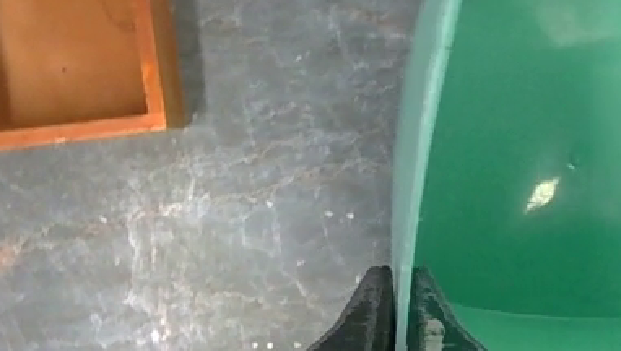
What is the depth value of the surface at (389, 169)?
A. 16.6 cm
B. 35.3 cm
B

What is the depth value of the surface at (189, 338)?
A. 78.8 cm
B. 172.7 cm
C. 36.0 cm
C

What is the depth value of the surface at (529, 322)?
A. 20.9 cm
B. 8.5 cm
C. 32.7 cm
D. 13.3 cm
C

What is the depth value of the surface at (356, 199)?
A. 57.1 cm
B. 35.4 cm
B

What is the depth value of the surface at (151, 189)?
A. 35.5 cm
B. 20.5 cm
A

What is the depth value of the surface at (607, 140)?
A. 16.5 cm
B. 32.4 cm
B

